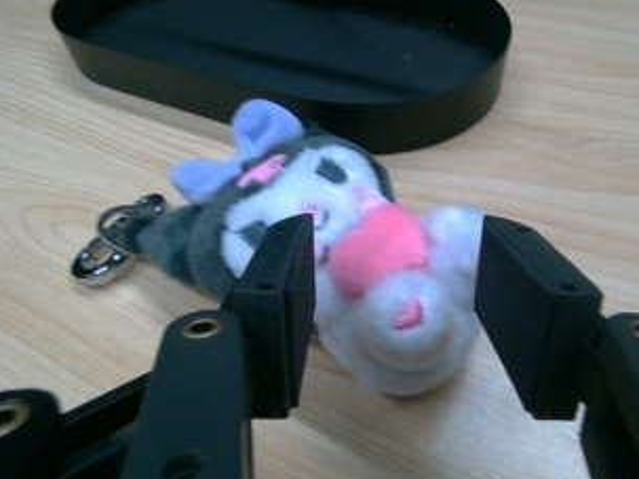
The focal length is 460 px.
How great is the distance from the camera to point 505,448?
13.0 centimetres

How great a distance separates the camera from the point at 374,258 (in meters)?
0.118

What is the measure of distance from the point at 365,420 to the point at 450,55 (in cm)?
22.3

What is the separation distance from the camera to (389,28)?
30.2 cm

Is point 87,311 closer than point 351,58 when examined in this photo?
Yes

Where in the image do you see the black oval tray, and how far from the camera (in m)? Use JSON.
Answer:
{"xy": [233, 91], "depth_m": 0.232}

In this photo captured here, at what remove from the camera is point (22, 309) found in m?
0.186

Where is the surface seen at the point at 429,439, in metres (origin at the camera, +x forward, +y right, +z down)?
(0.135, 0.033, 0.060)

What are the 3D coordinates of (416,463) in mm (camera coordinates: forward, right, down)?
(131, 28, 65)

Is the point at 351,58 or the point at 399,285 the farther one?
the point at 351,58

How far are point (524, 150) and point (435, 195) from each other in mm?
55

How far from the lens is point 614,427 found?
2.40 inches

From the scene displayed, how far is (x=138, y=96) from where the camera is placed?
279 mm

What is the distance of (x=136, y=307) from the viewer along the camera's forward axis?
0.589 ft

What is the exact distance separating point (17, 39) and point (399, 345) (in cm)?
38.1

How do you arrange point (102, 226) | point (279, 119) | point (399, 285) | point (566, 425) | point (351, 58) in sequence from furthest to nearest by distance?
point (351, 58)
point (102, 226)
point (279, 119)
point (566, 425)
point (399, 285)

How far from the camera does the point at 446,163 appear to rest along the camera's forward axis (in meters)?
0.214

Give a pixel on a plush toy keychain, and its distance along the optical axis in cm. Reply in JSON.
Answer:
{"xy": [378, 269], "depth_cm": 11.6}

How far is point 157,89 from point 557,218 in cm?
22.0
